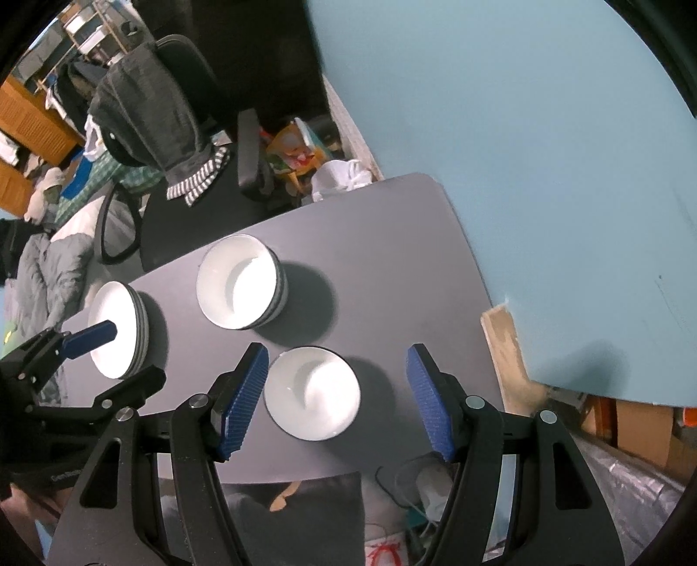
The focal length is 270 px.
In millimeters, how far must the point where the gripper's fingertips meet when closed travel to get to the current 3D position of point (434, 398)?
58

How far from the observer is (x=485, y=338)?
304 millimetres

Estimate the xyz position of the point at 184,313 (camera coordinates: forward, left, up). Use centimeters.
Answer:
(37.2, 24.0, -4.9)

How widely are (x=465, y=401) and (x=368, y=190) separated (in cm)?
34.0

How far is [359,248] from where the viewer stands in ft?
1.16

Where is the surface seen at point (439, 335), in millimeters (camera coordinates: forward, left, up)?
(315, -127, -66)

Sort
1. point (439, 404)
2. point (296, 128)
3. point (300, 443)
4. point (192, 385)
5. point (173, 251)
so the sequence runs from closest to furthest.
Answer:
point (439, 404), point (300, 443), point (192, 385), point (173, 251), point (296, 128)

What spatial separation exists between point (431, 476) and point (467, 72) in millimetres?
1118

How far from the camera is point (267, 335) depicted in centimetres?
34.7

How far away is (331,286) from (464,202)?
206mm

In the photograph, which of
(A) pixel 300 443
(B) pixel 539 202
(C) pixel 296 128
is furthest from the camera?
(C) pixel 296 128

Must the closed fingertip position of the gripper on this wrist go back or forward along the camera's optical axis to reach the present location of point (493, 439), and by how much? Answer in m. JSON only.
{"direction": "back", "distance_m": 0.073}

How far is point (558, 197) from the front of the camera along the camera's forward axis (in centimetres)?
14.1

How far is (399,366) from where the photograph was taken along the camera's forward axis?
315 mm

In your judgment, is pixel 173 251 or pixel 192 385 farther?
pixel 173 251

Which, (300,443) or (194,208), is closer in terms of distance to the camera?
(300,443)

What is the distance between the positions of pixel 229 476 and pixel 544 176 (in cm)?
52.0

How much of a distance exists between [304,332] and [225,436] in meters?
0.28

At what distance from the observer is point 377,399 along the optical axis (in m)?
0.31

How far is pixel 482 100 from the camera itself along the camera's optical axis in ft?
0.57

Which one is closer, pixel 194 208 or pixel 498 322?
pixel 498 322

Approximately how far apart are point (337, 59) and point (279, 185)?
565 mm

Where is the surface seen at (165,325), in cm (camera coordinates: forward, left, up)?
(37.3, 28.3, -7.1)

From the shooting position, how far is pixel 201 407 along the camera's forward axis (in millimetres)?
71

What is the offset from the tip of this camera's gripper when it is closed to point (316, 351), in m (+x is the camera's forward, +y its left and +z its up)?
(0.155, 0.025, -0.038)

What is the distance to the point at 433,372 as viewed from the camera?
0.306 feet

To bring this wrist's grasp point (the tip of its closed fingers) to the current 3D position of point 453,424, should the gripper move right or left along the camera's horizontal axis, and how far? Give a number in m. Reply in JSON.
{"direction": "right", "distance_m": 0.033}
